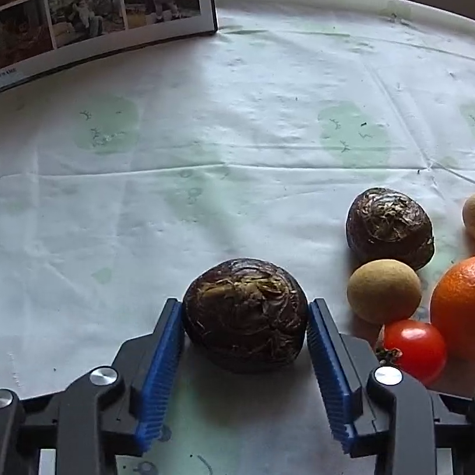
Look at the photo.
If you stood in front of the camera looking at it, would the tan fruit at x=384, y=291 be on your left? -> Yes.
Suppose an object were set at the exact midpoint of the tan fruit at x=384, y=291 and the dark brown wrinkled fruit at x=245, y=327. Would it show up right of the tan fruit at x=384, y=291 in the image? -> No.
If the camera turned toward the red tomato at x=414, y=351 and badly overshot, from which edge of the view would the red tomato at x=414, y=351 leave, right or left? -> Left.
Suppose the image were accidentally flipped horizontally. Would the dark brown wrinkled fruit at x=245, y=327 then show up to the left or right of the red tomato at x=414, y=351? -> Right.
